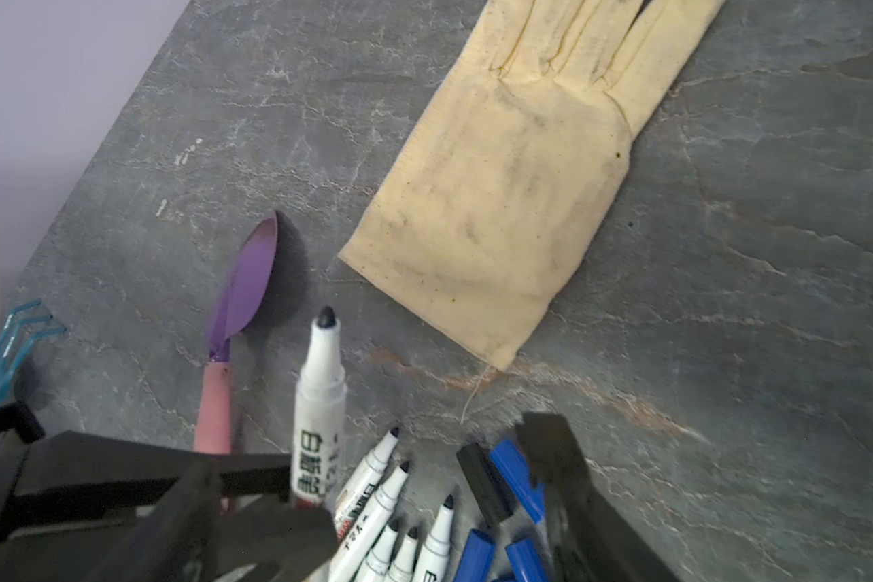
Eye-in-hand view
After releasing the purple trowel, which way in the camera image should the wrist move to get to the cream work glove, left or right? right
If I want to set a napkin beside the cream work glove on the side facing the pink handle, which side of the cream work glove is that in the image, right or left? left
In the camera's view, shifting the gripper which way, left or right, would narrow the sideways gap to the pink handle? left
